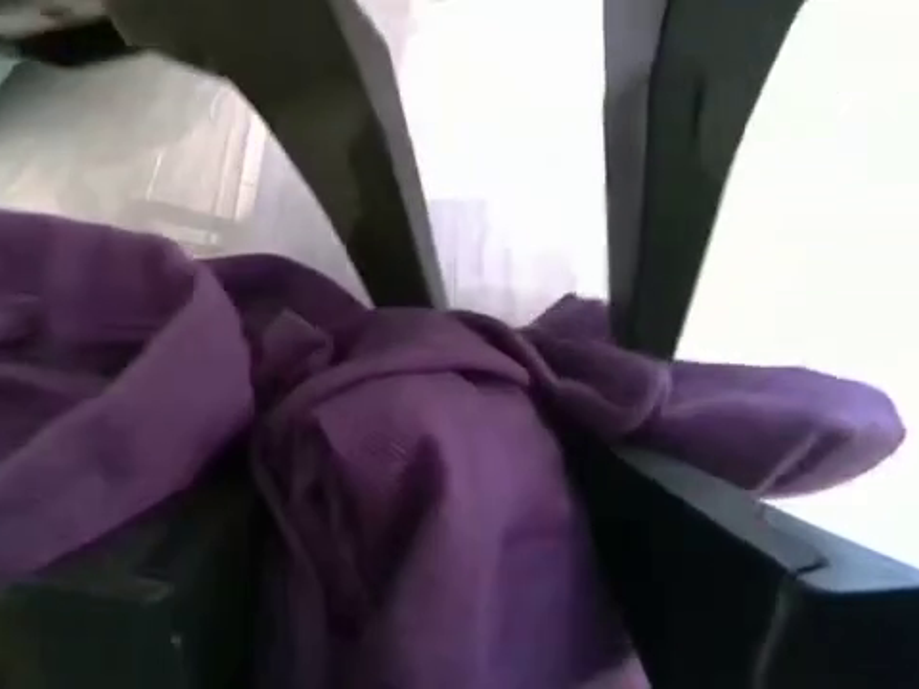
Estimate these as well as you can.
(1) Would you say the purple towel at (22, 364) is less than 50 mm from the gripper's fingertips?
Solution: nope
